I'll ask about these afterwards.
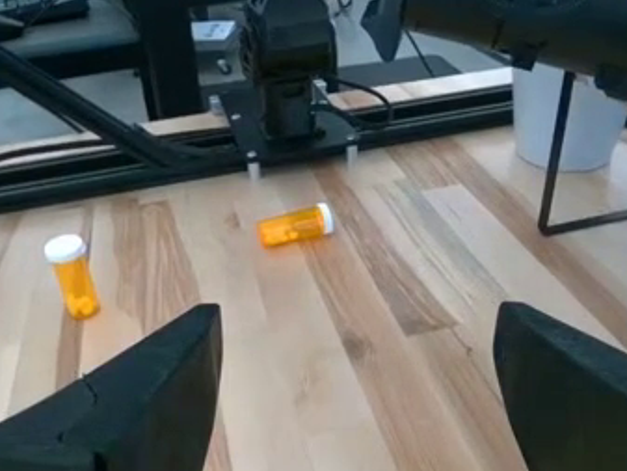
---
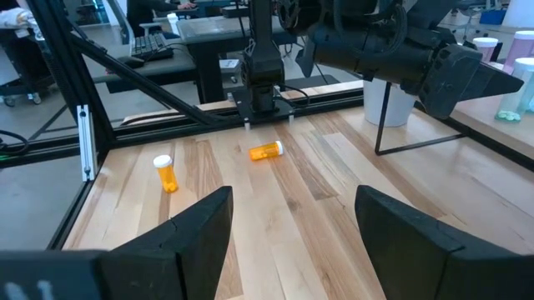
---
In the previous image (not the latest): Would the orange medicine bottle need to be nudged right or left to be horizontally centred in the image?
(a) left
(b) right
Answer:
(b) right
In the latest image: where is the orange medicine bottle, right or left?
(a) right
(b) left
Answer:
(b) left
